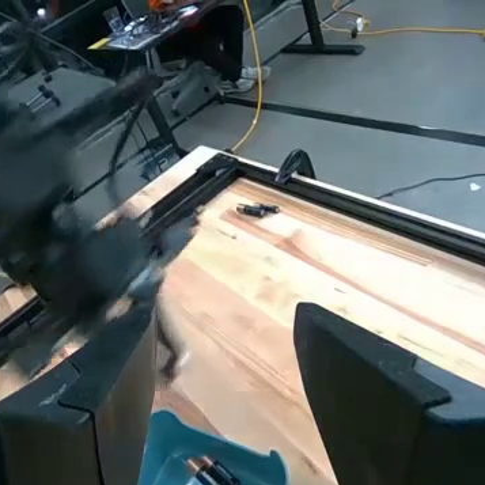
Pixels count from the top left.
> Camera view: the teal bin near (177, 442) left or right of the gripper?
left
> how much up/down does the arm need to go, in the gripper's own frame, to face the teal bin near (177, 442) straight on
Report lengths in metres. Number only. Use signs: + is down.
0.291
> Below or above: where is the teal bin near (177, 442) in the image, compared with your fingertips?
below
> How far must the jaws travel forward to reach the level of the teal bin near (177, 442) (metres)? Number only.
0.254
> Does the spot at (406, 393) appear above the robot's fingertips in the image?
no
